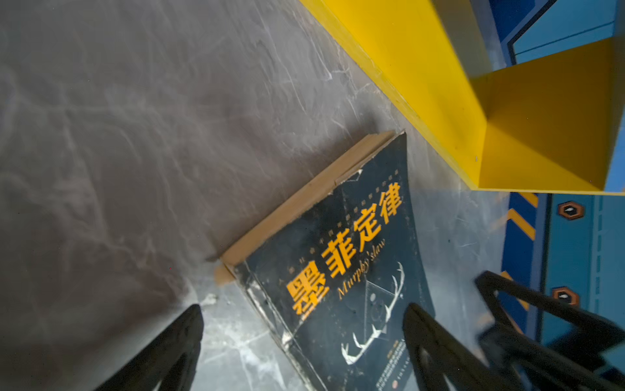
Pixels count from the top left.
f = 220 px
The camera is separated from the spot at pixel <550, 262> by 53.7 cm.
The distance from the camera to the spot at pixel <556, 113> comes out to 30.7 cm.
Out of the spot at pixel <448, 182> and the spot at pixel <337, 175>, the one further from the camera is the spot at pixel <448, 182>.
